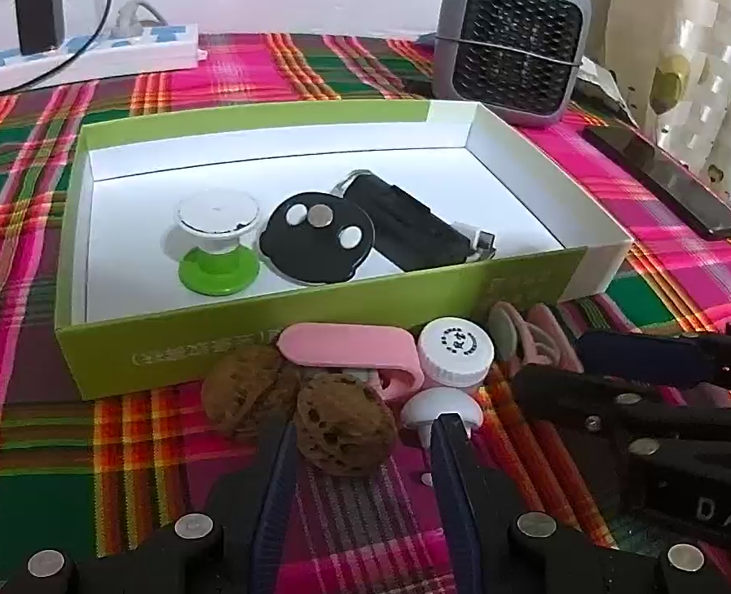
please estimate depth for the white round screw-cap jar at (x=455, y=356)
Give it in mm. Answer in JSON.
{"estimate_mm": 167}

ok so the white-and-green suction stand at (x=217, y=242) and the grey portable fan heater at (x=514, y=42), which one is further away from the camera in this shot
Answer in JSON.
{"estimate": "grey portable fan heater"}

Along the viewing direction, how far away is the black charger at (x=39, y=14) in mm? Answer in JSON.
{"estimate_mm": 319}

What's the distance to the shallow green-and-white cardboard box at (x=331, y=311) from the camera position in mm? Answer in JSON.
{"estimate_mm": 165}

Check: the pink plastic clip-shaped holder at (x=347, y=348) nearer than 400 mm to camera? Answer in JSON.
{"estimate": true}

